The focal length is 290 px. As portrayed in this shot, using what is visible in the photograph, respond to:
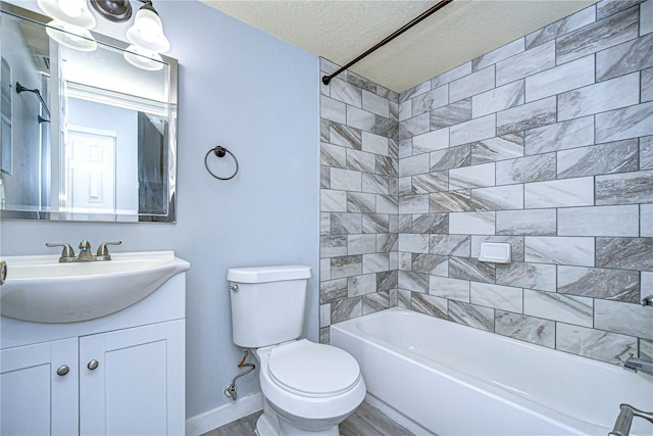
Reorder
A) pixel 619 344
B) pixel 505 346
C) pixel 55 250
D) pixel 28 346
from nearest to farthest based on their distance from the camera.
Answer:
1. pixel 28 346
2. pixel 55 250
3. pixel 619 344
4. pixel 505 346

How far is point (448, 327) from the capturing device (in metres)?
2.10

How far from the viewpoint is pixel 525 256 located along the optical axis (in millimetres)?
1758

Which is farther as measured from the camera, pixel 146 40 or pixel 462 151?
pixel 462 151

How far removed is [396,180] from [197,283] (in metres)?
1.77

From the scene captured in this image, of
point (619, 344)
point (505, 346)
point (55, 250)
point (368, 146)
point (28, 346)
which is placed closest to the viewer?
point (28, 346)

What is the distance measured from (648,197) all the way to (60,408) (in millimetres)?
2553

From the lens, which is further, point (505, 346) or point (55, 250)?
point (505, 346)

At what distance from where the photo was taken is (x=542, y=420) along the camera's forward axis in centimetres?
110

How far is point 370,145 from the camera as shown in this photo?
2344 millimetres

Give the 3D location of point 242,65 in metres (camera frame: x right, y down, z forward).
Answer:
(-0.50, -0.91, 1.73)

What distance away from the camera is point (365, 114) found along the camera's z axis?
7.60 ft

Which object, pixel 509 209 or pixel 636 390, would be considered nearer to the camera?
pixel 636 390

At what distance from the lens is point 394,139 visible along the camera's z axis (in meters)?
2.53

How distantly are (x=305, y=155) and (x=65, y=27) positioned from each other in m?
1.30

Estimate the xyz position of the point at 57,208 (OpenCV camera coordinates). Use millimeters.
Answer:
(-1140, -39, 1226)

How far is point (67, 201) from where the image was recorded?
1.25 m

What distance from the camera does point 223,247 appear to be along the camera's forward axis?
5.41ft

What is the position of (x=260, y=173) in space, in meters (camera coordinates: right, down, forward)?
(-0.41, -0.28, 1.80)

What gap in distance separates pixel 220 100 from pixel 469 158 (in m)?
1.68

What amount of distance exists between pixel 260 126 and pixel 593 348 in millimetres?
2222

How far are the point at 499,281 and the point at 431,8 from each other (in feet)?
5.42

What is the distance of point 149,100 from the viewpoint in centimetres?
146
